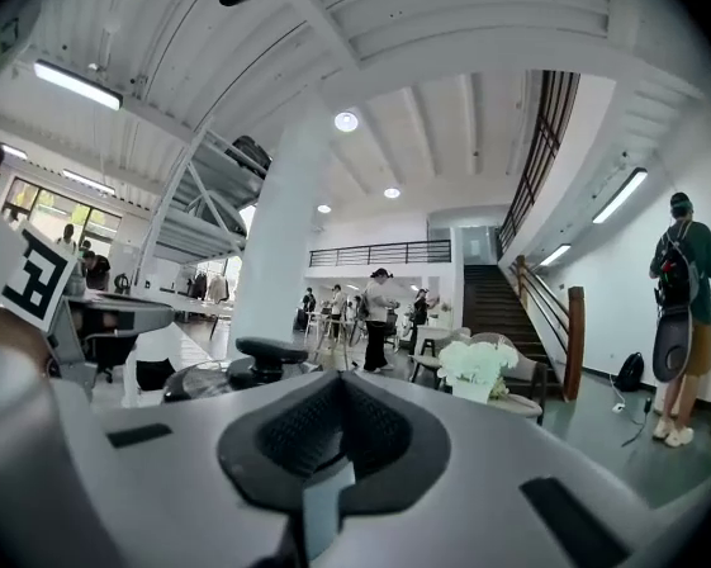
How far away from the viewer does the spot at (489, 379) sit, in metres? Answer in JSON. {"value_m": 0.27}
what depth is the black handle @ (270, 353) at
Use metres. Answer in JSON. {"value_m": 0.21}
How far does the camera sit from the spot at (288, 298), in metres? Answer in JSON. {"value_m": 0.94}
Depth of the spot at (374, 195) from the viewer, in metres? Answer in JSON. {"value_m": 7.21}
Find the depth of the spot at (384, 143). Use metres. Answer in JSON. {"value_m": 5.00}
